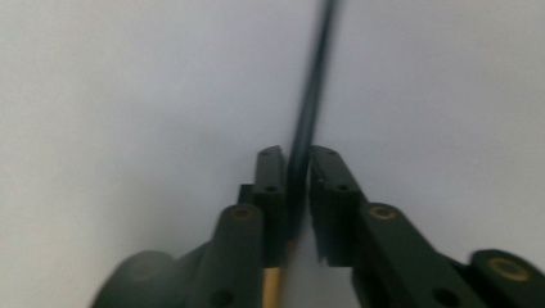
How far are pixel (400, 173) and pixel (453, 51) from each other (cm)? ~5 cm
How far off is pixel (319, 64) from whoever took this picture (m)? ~0.11 m
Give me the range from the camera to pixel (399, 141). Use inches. ~4 in
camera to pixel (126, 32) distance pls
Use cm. ~11 cm
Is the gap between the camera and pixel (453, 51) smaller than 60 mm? no
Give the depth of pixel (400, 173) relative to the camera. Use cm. ~11 cm
